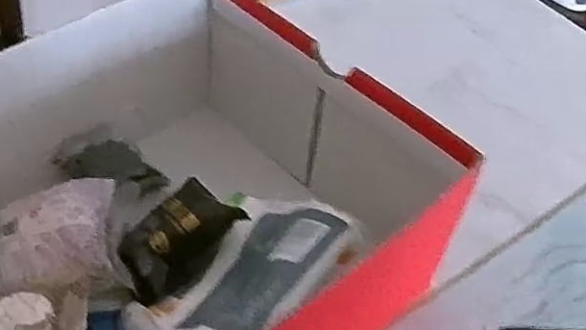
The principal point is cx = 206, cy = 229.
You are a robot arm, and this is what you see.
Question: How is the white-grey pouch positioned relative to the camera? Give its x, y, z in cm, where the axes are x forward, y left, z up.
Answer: [35.4, -3.3, -2.6]

